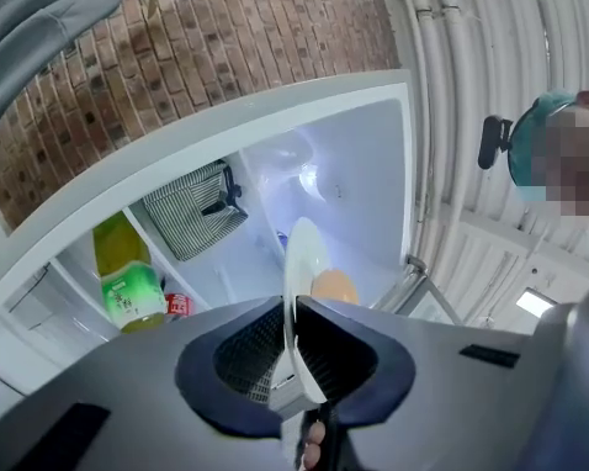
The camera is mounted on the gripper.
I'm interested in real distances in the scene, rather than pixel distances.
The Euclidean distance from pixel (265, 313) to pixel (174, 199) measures 30 centimetres.
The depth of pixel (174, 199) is 29 centimetres.
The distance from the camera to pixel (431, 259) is 169 centimetres.
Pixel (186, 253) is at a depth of 35 centimetres.
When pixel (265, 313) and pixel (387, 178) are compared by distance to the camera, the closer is pixel (265, 313).
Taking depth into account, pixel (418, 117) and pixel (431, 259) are 140 centimetres apart.
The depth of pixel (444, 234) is 143 centimetres.
